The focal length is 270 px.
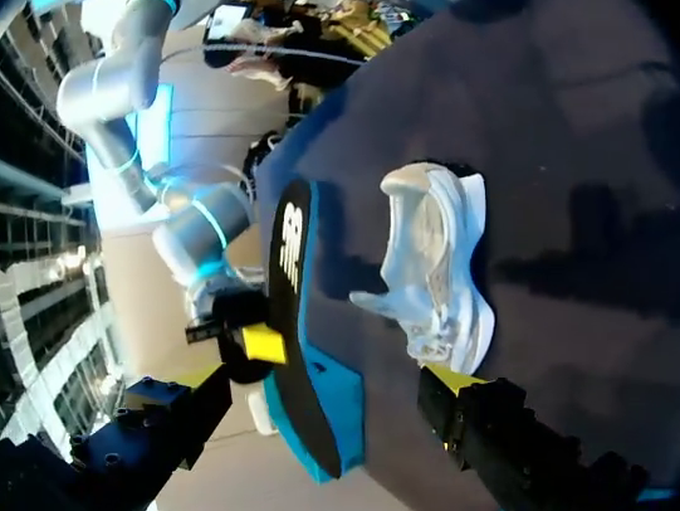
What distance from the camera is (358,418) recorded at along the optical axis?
1.767 ft

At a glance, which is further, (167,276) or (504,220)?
(167,276)

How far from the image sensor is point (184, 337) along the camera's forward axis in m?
2.237

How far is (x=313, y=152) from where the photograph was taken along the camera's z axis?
2.037 feet

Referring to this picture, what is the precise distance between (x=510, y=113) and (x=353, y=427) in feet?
2.176

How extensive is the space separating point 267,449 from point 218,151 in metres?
2.670

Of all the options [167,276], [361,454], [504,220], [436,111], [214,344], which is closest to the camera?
[504,220]

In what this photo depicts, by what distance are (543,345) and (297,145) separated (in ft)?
2.341

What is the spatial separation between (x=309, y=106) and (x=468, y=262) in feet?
7.627

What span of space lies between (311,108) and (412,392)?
2338mm

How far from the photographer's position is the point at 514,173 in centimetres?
24.5

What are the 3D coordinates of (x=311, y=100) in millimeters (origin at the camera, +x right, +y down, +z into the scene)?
(-241, -1405, 2100)

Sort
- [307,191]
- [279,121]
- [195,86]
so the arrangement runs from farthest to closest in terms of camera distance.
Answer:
[279,121] → [195,86] → [307,191]

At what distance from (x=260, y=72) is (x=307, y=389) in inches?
76.93

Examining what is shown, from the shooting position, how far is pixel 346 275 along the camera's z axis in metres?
0.561

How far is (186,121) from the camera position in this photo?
5.751ft

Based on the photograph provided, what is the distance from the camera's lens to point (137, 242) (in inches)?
71.43

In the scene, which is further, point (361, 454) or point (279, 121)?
point (279, 121)

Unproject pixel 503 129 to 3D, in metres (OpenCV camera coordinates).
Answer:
(0.193, -0.150, 0.244)

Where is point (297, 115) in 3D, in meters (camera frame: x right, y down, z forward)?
(-0.371, -1.282, 2.164)

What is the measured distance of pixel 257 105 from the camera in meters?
2.046

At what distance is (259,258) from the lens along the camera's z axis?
8.102ft

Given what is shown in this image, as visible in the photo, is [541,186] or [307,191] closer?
[307,191]
